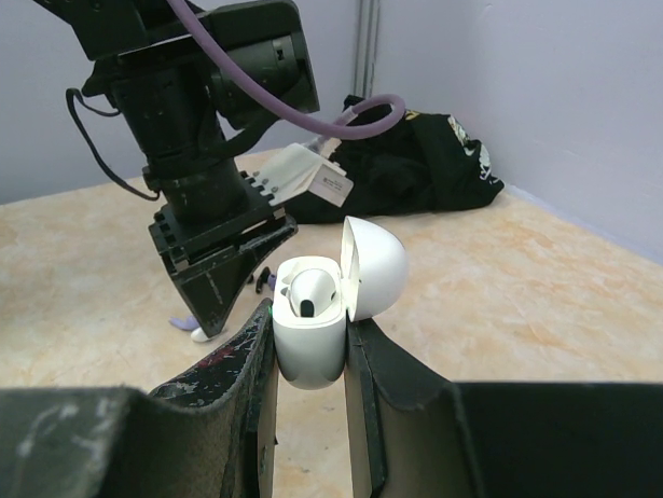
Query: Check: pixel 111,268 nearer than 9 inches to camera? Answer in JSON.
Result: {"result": false}
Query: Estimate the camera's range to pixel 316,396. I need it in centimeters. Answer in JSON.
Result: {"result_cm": 34.8}
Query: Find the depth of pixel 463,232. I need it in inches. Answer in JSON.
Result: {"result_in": 22.7}
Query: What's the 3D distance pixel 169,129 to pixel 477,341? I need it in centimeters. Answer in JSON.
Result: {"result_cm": 32.6}
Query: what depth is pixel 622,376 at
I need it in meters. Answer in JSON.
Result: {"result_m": 0.380}
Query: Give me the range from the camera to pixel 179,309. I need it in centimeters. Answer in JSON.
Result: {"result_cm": 42.5}
